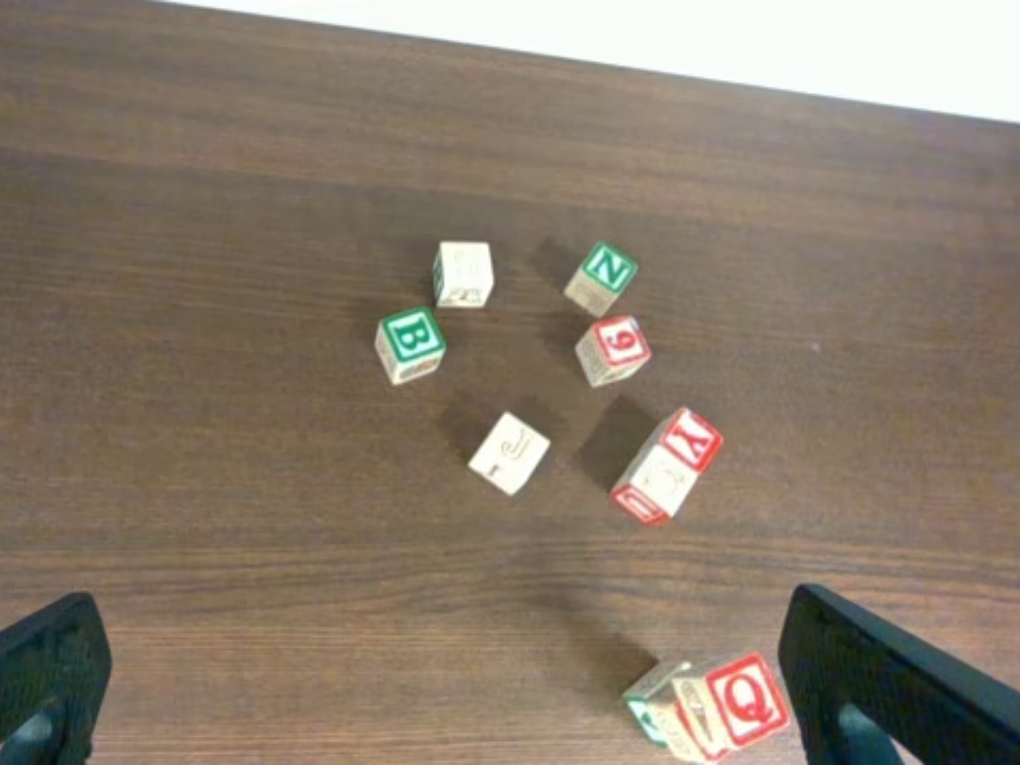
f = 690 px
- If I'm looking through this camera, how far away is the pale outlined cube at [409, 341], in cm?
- Approximately 40 cm
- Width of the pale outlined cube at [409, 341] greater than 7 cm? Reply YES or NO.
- NO
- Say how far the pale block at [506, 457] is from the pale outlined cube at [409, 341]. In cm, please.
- Approximately 9 cm
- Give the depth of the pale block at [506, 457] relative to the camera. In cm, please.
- Approximately 38 cm
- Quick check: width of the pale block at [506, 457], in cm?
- Approximately 3 cm
